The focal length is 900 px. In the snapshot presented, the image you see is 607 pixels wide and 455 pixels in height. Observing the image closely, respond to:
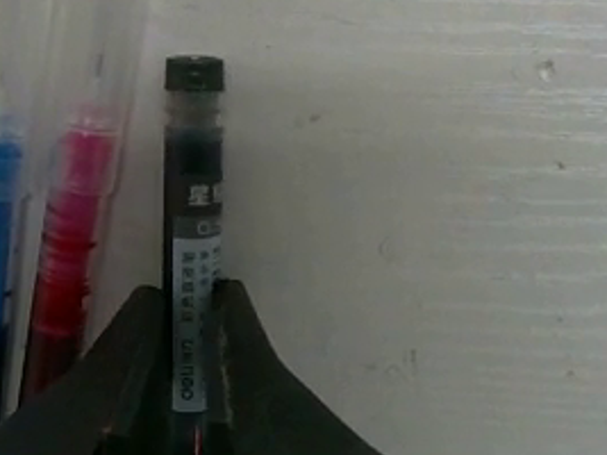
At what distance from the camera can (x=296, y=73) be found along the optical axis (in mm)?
143

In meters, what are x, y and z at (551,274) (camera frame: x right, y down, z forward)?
(0.039, 0.007, 0.146)

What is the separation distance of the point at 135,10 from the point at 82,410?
0.246 feet

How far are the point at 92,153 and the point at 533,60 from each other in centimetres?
7.2

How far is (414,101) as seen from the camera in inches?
5.59

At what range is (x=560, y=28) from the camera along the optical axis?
0.137 meters

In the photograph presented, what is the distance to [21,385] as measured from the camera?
0.162 m

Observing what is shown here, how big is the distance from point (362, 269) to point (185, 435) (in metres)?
0.039

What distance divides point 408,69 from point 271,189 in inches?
1.15

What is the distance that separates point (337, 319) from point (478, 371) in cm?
2.4

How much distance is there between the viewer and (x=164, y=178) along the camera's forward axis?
0.469 ft

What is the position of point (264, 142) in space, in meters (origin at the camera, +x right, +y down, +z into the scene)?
(-0.007, -0.014, 0.146)

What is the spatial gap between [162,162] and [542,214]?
0.202 ft

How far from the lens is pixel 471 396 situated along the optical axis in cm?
15.3

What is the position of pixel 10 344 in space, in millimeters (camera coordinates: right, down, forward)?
(-53, 21, 160)

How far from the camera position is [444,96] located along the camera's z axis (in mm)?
141

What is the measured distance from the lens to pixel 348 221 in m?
0.148

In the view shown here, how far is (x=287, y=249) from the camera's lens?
0.150 m
